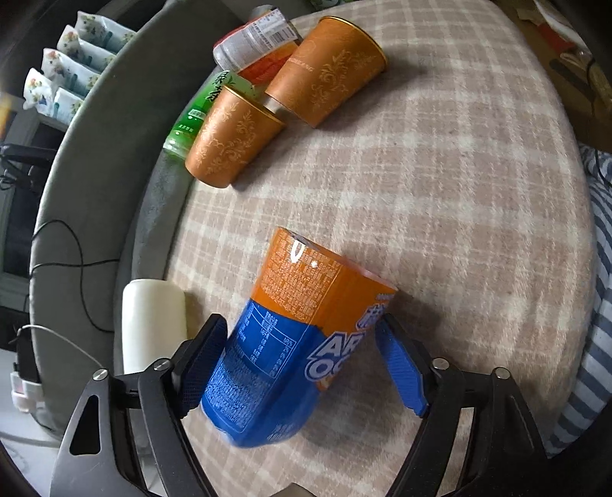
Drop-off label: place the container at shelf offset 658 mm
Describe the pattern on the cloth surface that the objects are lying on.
plaid checks
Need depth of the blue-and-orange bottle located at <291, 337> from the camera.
8.6 cm
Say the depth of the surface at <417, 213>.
12.7 cm
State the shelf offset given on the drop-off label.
658 mm
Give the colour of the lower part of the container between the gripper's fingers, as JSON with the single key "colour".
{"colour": "blue"}
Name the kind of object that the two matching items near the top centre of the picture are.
paper cups
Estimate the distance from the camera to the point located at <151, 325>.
17.7 cm
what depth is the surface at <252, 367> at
9.2 cm
